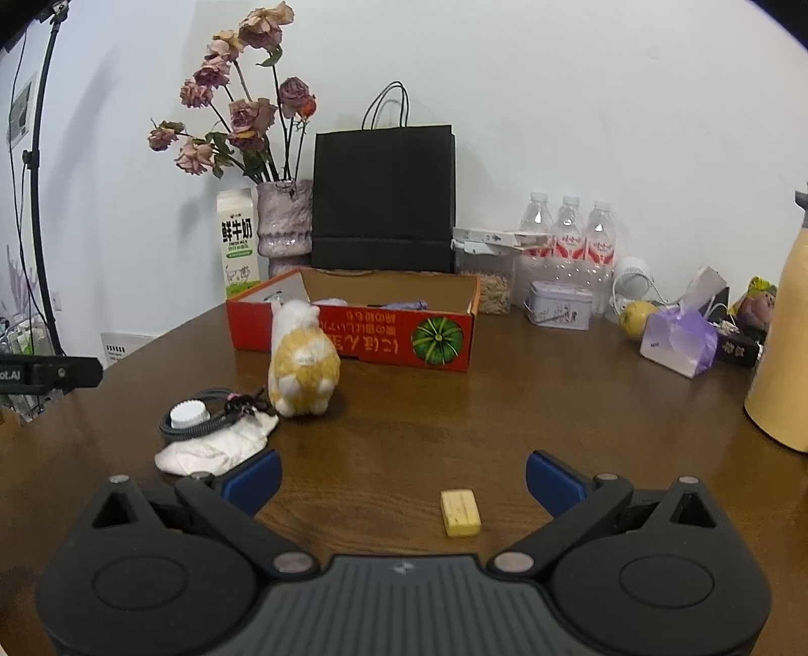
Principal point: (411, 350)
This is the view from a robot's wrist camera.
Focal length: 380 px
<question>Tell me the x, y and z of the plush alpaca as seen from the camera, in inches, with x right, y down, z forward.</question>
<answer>(-3.0, 0.1, 11.0)</answer>
